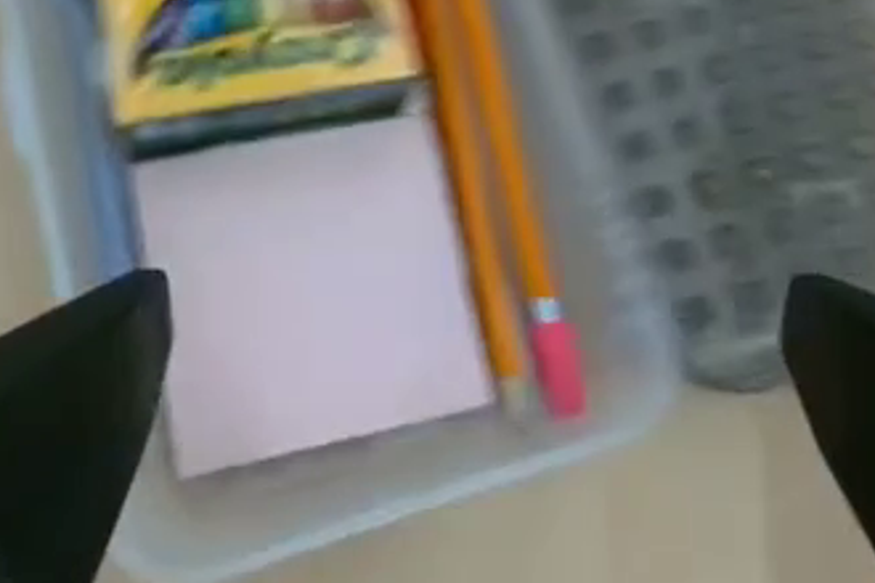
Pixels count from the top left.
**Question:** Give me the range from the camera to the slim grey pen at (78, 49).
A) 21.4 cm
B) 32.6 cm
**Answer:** A

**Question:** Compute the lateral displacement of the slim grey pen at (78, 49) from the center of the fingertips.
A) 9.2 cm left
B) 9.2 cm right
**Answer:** A

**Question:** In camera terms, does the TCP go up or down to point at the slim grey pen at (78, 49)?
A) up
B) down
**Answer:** A

